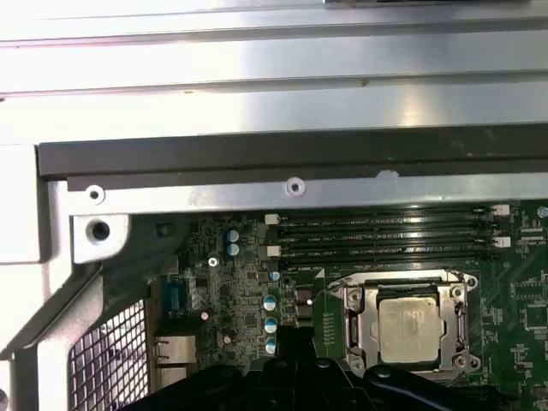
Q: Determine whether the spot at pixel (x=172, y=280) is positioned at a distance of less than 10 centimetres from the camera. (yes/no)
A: No.
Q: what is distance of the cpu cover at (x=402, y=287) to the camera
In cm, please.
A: I'd say 22.8 centimetres.
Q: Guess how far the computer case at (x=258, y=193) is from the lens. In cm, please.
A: 8.4 centimetres from the camera.
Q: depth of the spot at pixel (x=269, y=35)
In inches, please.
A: Somewhere near 10.2 inches.
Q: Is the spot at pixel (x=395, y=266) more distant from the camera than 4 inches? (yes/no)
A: Yes.
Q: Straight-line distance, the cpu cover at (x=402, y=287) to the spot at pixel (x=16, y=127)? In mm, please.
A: Roughly 309 millimetres in a straight line.
